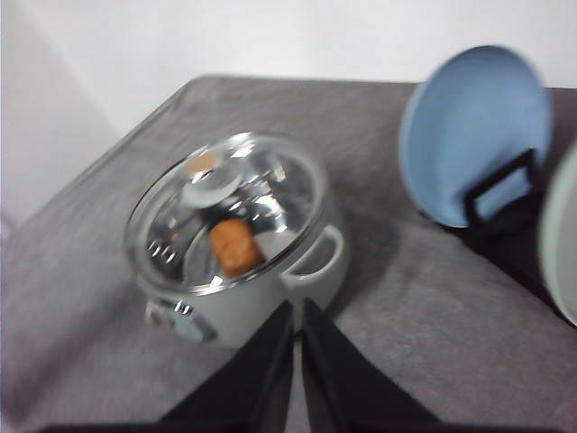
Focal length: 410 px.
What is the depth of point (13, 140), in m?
1.346
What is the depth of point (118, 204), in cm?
76.9
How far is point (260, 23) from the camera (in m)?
0.854
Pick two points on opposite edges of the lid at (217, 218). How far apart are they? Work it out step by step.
Real size: about 23.1 cm
Opposite edges: (137, 272), (312, 155)
Apparent size = sqrt((312 - 137)^2 + (272 - 155)^2) = 211 px
